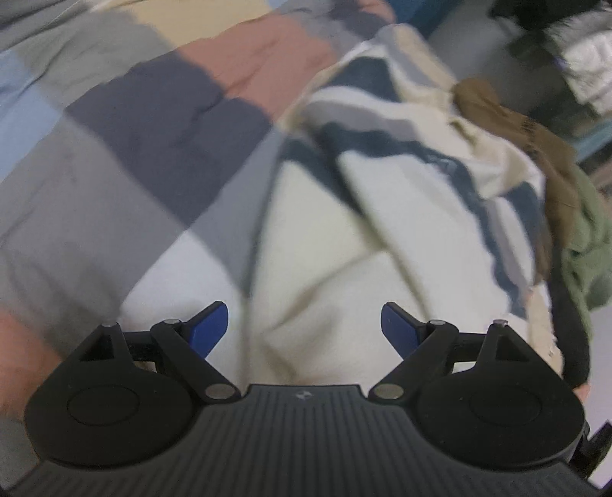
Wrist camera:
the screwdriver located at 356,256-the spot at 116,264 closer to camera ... Not in the image.
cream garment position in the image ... 325,245
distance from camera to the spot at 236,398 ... 6 centimetres.
